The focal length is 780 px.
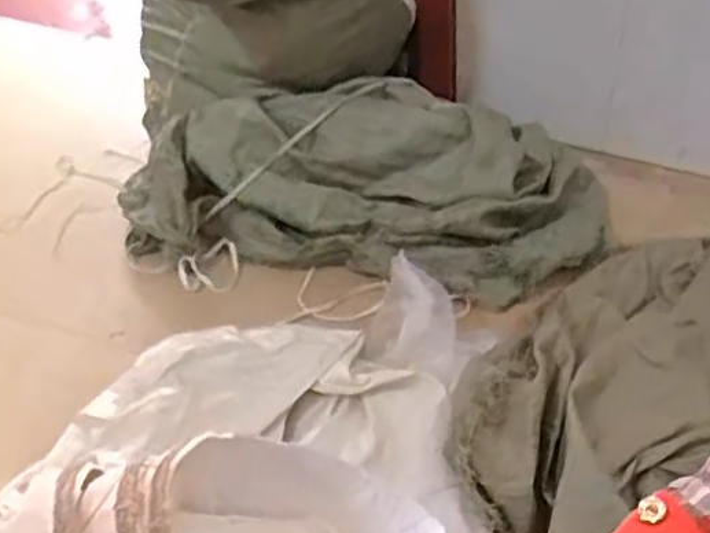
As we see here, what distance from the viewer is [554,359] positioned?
1022 mm

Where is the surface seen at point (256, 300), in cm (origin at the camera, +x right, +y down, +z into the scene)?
(-14.0, 5.6, 128.7)

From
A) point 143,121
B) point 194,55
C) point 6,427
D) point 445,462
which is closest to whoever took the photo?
point 445,462

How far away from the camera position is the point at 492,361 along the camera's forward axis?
99.4 cm

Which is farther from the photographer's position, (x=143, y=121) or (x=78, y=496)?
(x=143, y=121)

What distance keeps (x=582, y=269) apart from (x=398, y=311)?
1.033 feet

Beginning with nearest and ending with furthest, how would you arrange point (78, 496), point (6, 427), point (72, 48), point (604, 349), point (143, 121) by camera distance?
point (78, 496), point (604, 349), point (6, 427), point (143, 121), point (72, 48)

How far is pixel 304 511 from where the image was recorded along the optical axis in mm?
586

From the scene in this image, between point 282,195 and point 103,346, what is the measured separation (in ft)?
1.286

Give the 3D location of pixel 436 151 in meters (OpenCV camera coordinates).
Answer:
(0.139, -0.184, 1.296)

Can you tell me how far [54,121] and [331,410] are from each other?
91.8cm

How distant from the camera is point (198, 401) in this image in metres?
0.978

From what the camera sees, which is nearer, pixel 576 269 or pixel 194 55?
pixel 576 269

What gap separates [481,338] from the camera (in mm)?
1118

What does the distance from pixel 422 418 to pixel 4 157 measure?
1.029 m

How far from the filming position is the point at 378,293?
1257 millimetres

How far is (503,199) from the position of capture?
1.242 m

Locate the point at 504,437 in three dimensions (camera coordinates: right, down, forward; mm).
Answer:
(168, 192, 854)

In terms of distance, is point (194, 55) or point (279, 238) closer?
point (279, 238)

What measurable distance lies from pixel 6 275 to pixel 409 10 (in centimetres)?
80.6

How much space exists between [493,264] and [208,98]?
59.7cm

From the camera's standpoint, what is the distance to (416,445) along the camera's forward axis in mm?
904

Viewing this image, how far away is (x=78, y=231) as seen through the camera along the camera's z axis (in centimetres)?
133.9
